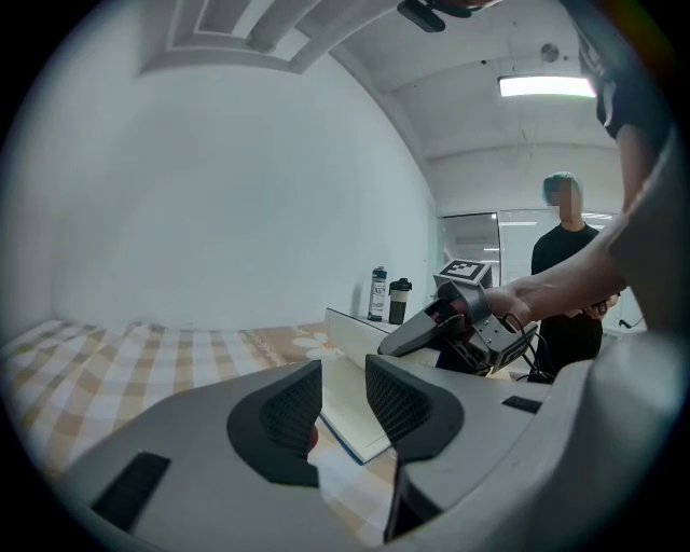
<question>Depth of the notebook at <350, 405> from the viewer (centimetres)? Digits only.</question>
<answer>18.3</answer>
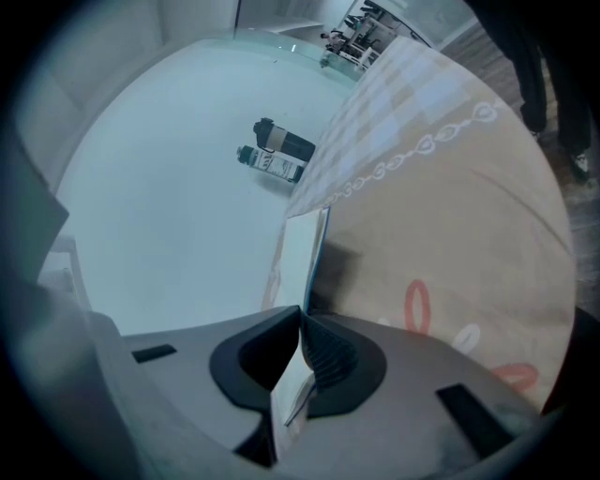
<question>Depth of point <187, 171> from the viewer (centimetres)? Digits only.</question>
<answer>44.3</answer>
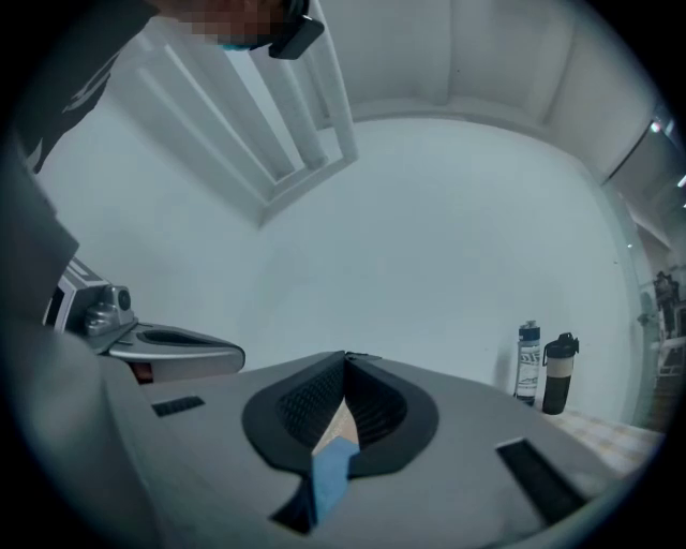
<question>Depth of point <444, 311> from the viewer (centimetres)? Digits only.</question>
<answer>44.4</answer>
